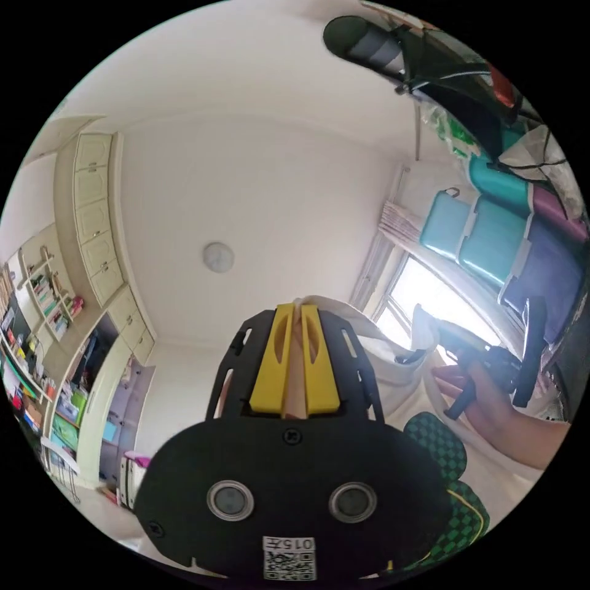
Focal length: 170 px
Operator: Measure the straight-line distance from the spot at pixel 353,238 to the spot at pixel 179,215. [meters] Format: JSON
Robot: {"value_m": 2.44}
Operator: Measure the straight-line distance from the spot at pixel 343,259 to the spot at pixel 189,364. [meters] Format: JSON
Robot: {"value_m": 3.40}
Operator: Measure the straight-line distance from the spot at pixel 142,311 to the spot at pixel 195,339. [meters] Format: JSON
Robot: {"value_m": 1.18}
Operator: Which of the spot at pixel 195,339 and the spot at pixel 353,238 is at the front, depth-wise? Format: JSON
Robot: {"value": "spot at pixel 353,238"}
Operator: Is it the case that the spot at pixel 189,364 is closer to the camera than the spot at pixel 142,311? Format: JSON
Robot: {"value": false}
